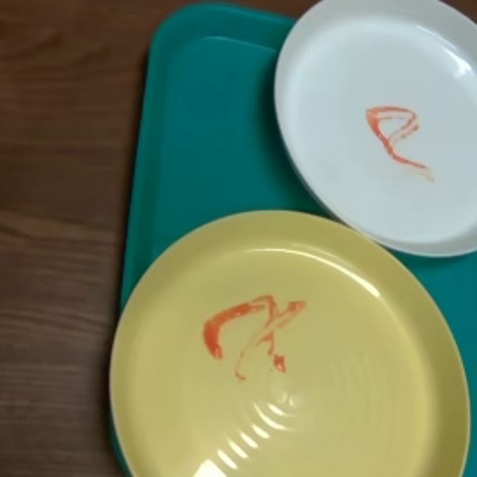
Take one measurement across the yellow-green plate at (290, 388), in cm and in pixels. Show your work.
True size ≈ 18.3 cm
Edges: (109, 396), (469, 396)
Apparent size = 469 - 109 = 360 px
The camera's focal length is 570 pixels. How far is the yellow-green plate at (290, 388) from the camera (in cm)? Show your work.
Distance = focal length * true size / apparent size = 570 * 18.3 / 360 = 29.0 cm
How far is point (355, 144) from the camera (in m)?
0.358
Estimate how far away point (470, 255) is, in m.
0.366
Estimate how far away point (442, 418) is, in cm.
30.0
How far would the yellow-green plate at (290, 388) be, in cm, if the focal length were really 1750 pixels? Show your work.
Distance = focal length * true size / apparent size = 1750 * 18.3 / 360 = 89.0 cm
